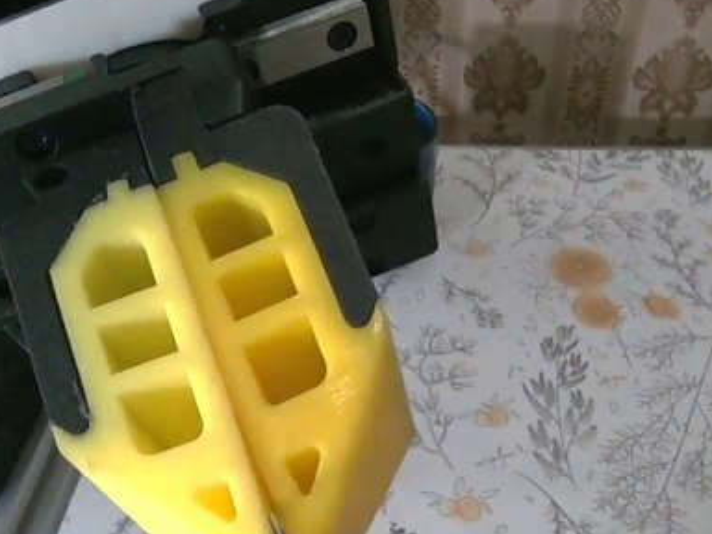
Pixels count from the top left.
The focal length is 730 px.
The z-distance from the camera to point 579,394 is thirty-nine centimetres.
Point 501,425 and point 154,460 differ in depth, and the closer of them is point 154,460.
From the viewpoint of this photo, point 635,208 is fifty-one centimetres away.
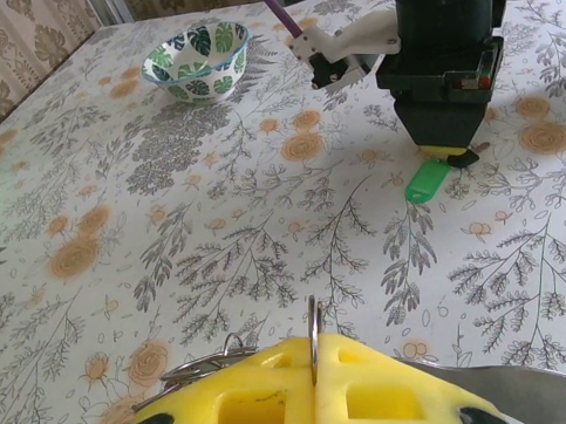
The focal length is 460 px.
The z-distance from the camera to point 268,371 is eight centimetres.
Point 246,246 and point 40,16 differ in depth, and the closer of them is point 246,246.
From the viewpoint of this photo, point 287,191 is thirty-eight centimetres away.
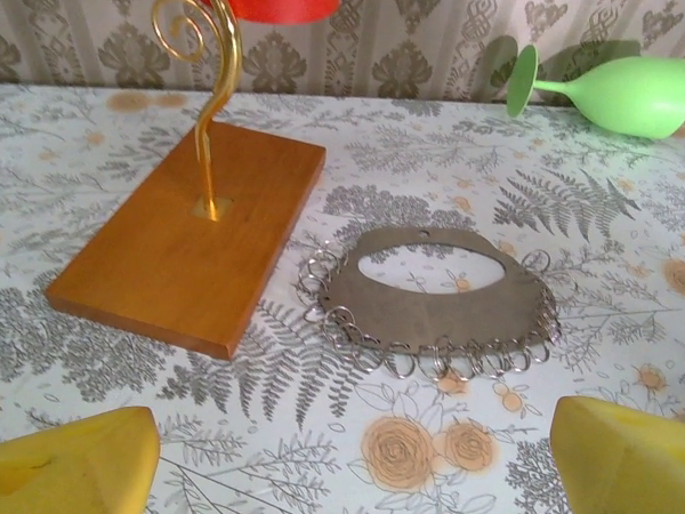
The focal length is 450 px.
The z-distance from the camera to point 252,193 is thirty-five centimetres.
Point 312,7 and point 492,85 differ in depth, and the closer of them is point 312,7.
From the viewpoint of this photo, point 563,457 is nine centimetres away.
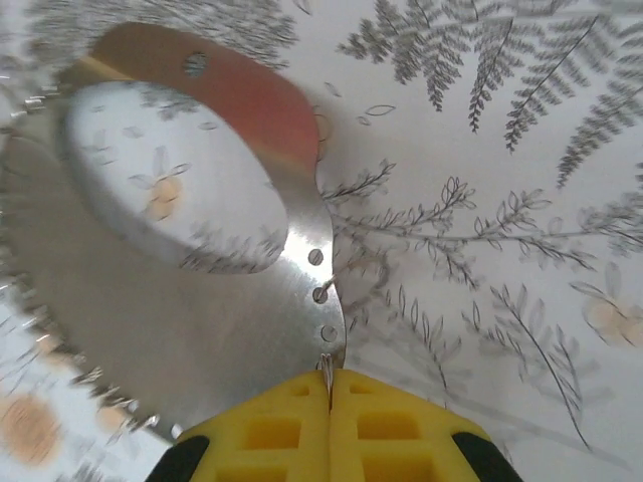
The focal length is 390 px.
The z-distance from the camera to point 132,360 is fifteen centimetres.
Point 86,409 and point 466,207 differ in depth, and the closer of them is point 466,207.
From the viewpoint of this photo, point 411,363 is thirteen centimetres away.
